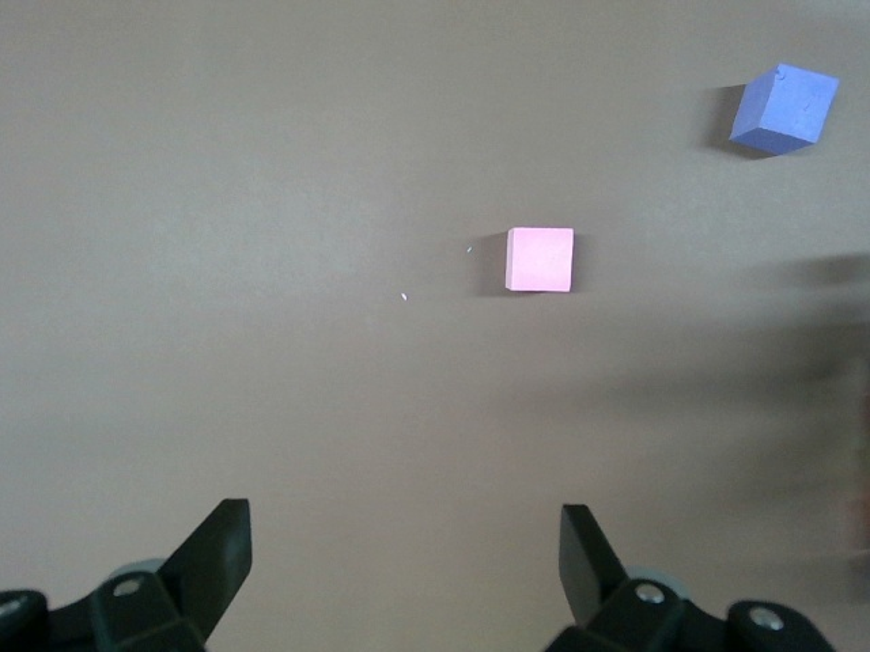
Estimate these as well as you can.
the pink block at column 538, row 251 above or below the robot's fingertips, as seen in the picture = Above
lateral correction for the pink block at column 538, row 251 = Right
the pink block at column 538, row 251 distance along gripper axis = 15 in
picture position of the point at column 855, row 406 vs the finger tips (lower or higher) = Higher
